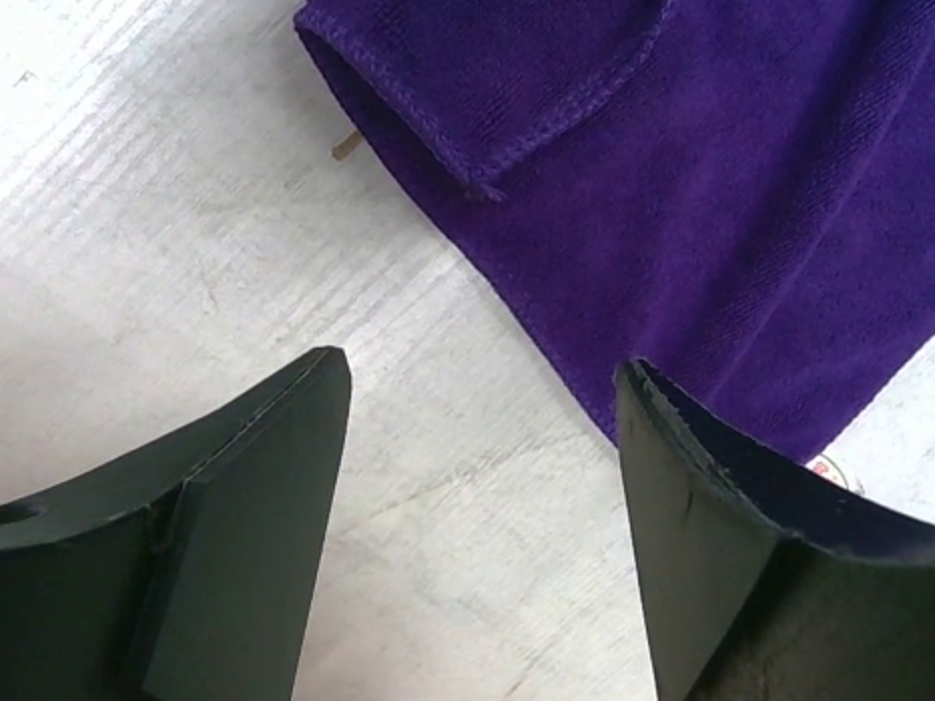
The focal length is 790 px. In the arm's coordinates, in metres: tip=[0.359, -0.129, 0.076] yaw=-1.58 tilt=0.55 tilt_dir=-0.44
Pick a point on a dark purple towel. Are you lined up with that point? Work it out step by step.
Dark purple towel: at (739, 71)
Where the gripper would land: (430, 259)
Offset right in the picture ≈ 0.080 m
Offset up in the picture ≈ 0.046 m
Picture right, in the arm's axes = (cos(yaw), sin(yaw)) = (cos(-1.58), sin(-1.58)) = (-0.009, -1.000)
Picture up, in the arm's axes = (-sin(yaw), cos(yaw)) = (1.000, -0.009)
Move = offset right × picture right + offset up × picture up = 0.080 × (-0.009, -1.000) + 0.046 × (1.000, -0.009) = (0.045, -0.080) m
Target = tip + move = (0.359, -0.129) + (0.045, -0.080) = (0.404, -0.209) m
Length of the move = √(0.045² + (-0.080)²) = 0.092 m
Lined up (within 0.02 m)? 0.092 ≥ 0.02, so no
